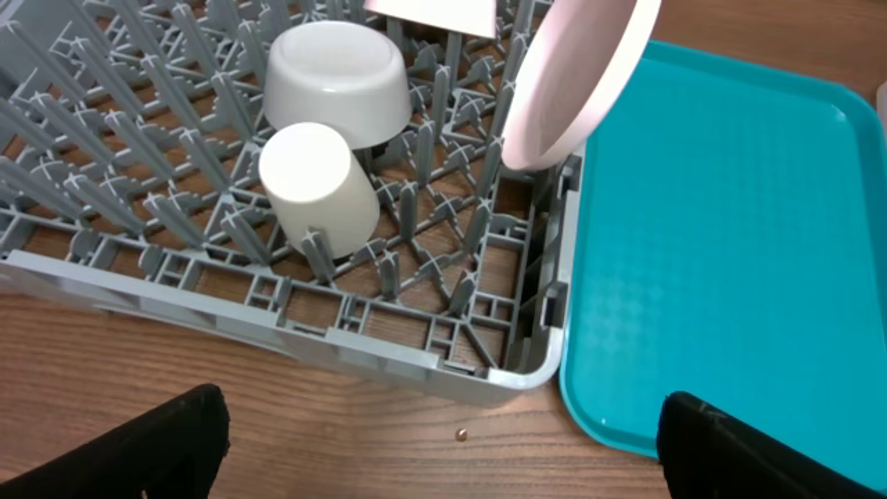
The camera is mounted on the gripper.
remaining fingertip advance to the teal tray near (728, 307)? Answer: ~0.259m
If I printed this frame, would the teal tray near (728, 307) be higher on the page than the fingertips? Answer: yes
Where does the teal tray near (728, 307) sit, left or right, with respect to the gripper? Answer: right
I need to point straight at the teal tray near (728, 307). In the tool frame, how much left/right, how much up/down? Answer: right: 0.248m / down: 0.144m
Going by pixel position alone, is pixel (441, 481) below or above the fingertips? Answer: below
